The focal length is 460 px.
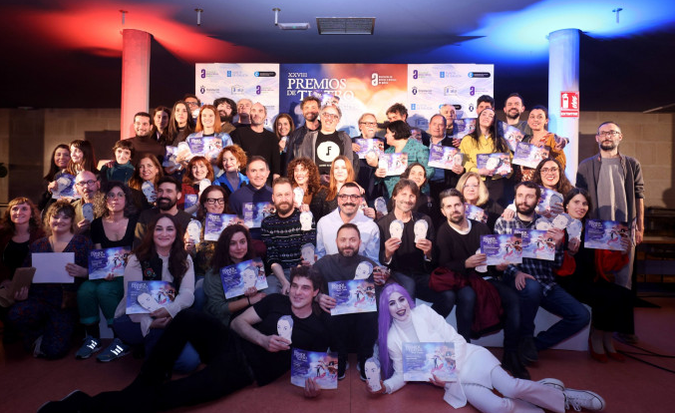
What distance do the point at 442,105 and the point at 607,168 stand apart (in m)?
2.24

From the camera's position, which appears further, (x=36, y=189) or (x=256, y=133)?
(x=36, y=189)

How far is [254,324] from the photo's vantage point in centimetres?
328

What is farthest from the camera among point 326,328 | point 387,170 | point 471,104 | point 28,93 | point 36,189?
point 36,189

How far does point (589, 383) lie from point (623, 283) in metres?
1.42

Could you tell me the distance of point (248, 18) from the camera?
5.53 m

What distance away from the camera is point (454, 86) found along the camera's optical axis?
6356 mm

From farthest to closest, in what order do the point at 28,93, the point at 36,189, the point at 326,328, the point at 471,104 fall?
the point at 36,189 → the point at 28,93 → the point at 471,104 → the point at 326,328

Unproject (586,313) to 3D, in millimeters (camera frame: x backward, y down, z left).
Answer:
(-3715, 848, -1971)

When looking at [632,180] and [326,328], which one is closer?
[326,328]

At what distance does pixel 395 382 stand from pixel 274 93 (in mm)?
4441

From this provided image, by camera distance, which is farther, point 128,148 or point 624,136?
point 624,136

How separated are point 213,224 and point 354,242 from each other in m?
1.17

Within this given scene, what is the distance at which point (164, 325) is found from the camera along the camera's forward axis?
333 cm

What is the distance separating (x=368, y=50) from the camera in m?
6.78

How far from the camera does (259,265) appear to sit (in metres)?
3.38

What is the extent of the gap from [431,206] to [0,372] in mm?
3763

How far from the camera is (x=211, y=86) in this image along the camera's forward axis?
6.31 meters

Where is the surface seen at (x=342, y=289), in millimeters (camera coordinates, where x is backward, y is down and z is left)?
(-3177, 571, -33)

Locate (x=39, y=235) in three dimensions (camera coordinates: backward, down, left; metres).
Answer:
(-4.01, 0.26, 2.63)

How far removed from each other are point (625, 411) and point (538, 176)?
2051 millimetres

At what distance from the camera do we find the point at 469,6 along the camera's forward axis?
5.15m

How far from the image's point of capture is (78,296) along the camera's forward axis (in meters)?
3.79
